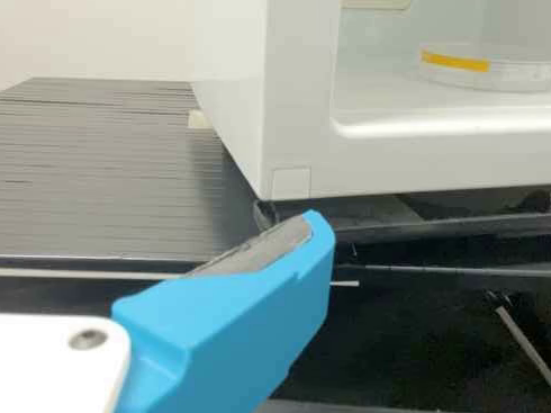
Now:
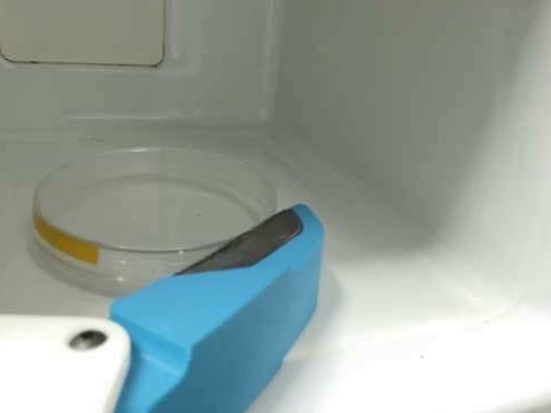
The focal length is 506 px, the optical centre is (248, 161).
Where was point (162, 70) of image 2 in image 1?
[408, 11]
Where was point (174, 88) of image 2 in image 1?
[414, 24]
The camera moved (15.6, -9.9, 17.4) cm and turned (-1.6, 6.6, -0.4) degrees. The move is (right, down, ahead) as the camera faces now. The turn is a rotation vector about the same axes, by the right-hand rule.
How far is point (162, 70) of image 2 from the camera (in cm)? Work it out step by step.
Same point in image 1: (408, 11)
Lens distortion: small
Corrected for the turn = (408, 11) rotated by (1.6, -6.6, 0.4) degrees = (348, 1)
Disparity in x = 348 - 162 = 186 px
Pixels from centre = 348 - 248 = 100 px
Depth = (focal length · move right - pixels from centre · move ahead) / disparity = (506 · 15.6 - 100 · 17.4) / 186 = (7893.6 - 1740) / 186 = 6153.6 / 186 = 33.1 cm
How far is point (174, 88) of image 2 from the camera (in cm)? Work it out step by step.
Same point in image 1: (414, 24)
Lens distortion: small
Corrected for the turn = (414, 24) rotated by (1.6, -6.6, 0.4) degrees = (354, 14)
Disparity in x = 354 - 174 = 180 px
Pixels from centre = 354 - 248 = 106 px
Depth = (focal length · move right - pixels from centre · move ahead) / disparity = (506 · 15.6 - 106 · 17.4) / 180 = (7893.6 - 1844.4) / 180 = 6049.2 / 180 = 33.6 cm
